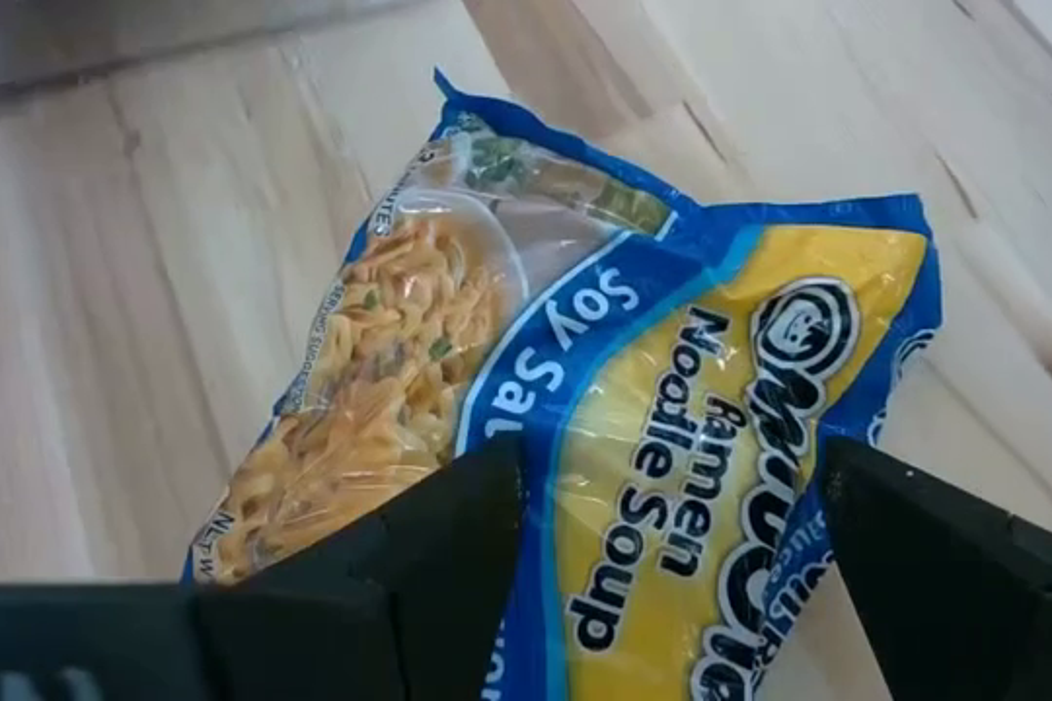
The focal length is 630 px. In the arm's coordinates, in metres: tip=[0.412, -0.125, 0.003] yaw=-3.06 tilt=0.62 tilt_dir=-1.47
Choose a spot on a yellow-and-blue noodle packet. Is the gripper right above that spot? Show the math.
Yellow-and-blue noodle packet: pixel (608, 468)
Going straight down, the gripper lands at: (678, 457)
Gap right in the image ≈ -0.011 m
Gap up in the image ≈ -0.002 m
Image right, in the arm's axes = (cos(yaw), sin(yaw)) = (cos(-3.06), sin(-3.06)) = (-0.997, -0.082)
Image up, in the arm's axes = (-sin(yaw), cos(yaw)) = (0.082, -0.997)
Move = gap right · image right + gap up · image up = -0.011 · (-0.997, -0.082) + (-0.002) · (0.082, -0.997) = (0.011, 0.003) m
Goal = tip + move = (0.412, -0.125) + (0.011, 0.003) = (0.423, -0.122) m
Length of the move = √(0.011² + 0.003²) = 0.011 m
Lined up (within 0.02 m)? 0.011 < 0.02, so yes
